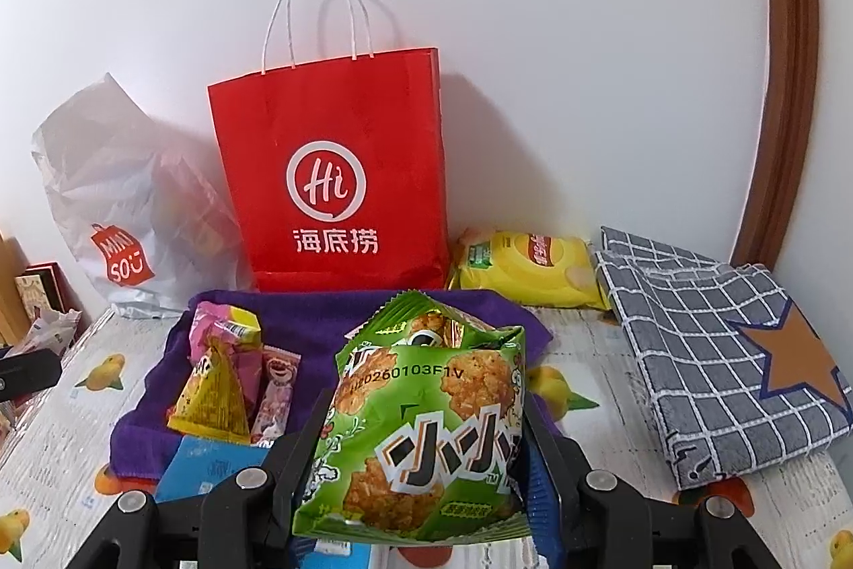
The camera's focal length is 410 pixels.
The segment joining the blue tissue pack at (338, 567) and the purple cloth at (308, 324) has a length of 29.0 centimetres.
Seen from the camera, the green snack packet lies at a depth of 7.8 centimetres.
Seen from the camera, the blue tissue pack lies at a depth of 18.1 centimetres.
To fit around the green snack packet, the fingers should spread 4.3 centimetres.
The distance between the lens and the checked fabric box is 29.1 centimetres.
